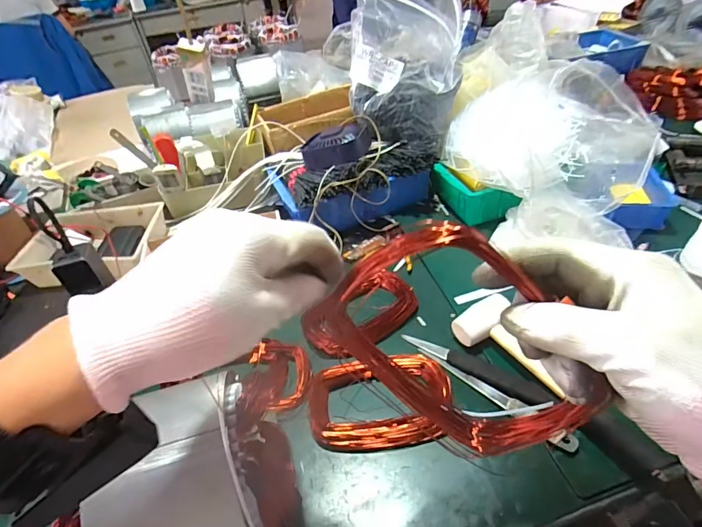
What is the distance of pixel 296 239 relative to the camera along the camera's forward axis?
0.230m

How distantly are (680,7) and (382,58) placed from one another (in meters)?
1.420

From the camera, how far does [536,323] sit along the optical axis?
0.209m

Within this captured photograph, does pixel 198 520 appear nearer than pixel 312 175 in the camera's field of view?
Yes

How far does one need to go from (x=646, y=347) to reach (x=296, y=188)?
0.659 m

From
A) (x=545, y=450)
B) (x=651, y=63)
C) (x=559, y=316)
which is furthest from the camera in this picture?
(x=651, y=63)

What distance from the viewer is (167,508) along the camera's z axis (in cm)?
27.7

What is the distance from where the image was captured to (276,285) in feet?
0.751

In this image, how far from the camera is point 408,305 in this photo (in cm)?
62.2

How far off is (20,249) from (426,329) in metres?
0.769

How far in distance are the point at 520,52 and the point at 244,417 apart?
0.985 meters

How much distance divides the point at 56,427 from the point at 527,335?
0.225 m

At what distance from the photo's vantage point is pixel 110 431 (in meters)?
0.218

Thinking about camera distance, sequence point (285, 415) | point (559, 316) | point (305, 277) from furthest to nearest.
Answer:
point (285, 415), point (305, 277), point (559, 316)

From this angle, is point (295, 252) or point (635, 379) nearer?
point (635, 379)

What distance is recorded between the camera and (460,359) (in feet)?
1.818

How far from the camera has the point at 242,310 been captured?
0.208m

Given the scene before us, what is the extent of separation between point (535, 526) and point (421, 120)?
660 mm

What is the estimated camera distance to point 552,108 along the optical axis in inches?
29.05

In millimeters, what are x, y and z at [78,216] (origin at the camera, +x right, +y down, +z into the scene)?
(-598, -104, 882)

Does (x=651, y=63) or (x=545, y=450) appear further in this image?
(x=651, y=63)

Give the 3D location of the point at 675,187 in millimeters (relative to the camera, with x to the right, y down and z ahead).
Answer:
(638, -150, 810)

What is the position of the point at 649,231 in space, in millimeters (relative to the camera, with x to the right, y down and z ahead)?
(540, -58, 746)
